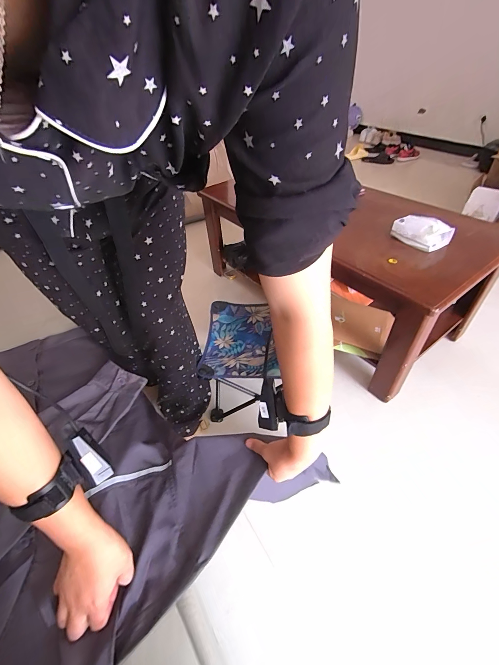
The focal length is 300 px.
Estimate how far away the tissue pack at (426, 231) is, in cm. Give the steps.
Edge pixels: (394, 220), (449, 243)
Actual span ≈ 17.3 cm
Apparent span = √((449 − 394)² + (243 − 220)²) = 60 px
Distance from the camera = focal length × actual span / apparent span = 300 × 17.3 / 60 = 86.5 cm
